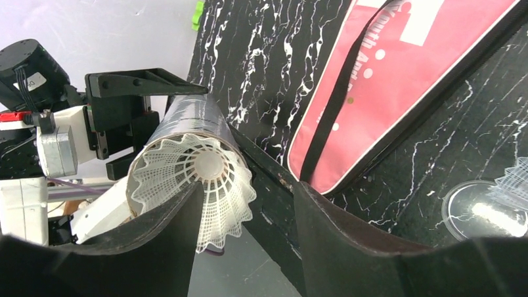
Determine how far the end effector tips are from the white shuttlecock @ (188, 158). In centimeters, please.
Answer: 5.8
